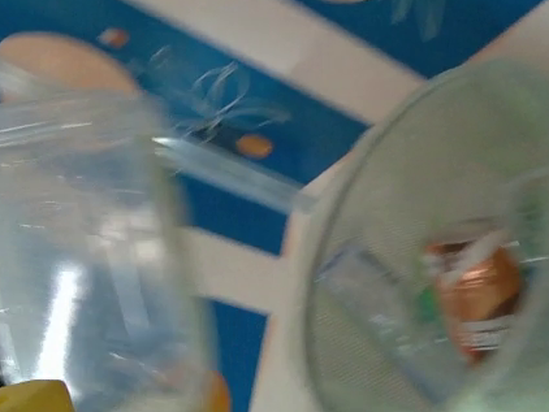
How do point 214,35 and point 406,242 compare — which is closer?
point 406,242

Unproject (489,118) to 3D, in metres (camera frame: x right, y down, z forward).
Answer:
(0.166, -0.067, 0.383)

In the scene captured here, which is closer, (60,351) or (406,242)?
(60,351)

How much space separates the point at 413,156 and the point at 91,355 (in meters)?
0.339

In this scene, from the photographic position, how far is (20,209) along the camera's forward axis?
0.530 feet

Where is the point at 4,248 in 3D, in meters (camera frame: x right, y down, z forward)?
(-0.081, 0.013, 0.160)

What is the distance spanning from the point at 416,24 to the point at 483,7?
7.7 cm

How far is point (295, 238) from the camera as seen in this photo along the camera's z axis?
3.259ft

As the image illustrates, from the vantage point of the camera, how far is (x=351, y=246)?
1.510 ft

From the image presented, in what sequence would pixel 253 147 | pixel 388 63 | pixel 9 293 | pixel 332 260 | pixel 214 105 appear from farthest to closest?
pixel 253 147
pixel 214 105
pixel 388 63
pixel 332 260
pixel 9 293

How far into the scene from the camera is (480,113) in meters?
0.382

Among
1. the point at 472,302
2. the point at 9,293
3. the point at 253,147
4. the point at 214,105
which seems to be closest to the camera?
the point at 9,293

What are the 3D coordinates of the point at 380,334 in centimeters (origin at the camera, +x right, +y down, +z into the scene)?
(9.3, 11.2, 43.5)

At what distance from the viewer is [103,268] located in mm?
164

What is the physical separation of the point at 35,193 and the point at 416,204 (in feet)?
1.183

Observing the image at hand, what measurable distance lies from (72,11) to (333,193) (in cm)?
47.0

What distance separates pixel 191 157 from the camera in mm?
928

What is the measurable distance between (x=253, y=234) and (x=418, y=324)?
0.537 m

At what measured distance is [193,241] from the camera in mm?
902

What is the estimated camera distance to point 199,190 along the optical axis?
94.0 cm

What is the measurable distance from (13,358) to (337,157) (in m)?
0.762

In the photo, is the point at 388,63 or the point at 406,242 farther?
the point at 388,63

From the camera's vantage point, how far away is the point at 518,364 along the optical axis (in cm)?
21.7
